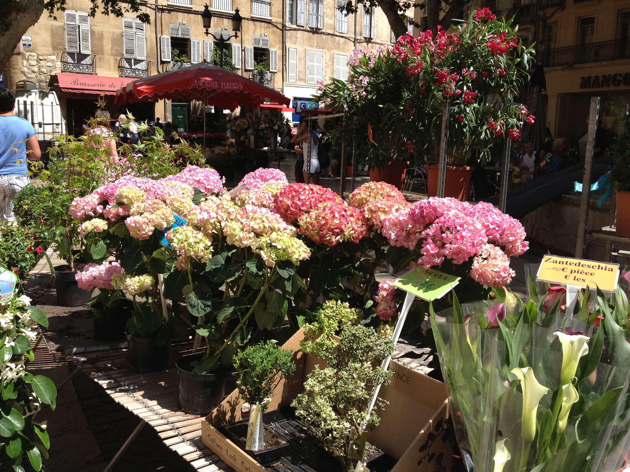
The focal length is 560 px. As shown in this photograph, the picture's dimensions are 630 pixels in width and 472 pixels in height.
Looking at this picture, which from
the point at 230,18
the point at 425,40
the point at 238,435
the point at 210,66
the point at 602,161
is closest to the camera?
the point at 238,435

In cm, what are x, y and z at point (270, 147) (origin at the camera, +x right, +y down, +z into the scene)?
(-150, -298, 1897)

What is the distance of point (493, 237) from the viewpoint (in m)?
2.15

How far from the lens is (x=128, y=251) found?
265 centimetres

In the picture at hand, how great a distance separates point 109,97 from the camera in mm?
26203

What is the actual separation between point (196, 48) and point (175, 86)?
21.3 metres

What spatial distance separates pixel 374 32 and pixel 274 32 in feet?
22.5

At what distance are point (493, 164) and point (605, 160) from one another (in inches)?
246

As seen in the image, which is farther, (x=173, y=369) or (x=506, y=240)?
(x=173, y=369)

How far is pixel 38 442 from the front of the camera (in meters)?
2.28

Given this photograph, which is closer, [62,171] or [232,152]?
[62,171]

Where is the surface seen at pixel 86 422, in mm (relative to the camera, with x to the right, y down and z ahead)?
(-1384, 1133, 3412)

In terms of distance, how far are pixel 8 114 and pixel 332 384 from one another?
4.57 m

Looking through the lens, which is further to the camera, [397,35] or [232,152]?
[232,152]

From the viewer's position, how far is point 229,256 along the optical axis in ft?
8.00

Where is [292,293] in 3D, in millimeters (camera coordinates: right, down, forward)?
(-91, 238, 2316)

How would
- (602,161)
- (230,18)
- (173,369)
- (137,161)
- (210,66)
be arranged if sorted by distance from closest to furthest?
(173,369), (137,161), (602,161), (210,66), (230,18)

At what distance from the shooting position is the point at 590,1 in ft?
71.3

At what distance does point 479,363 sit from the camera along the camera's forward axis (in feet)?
4.52

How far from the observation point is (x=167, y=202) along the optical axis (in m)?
2.56

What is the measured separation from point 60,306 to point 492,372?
4.16 metres

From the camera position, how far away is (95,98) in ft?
89.0

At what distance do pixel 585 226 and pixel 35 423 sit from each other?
398 centimetres
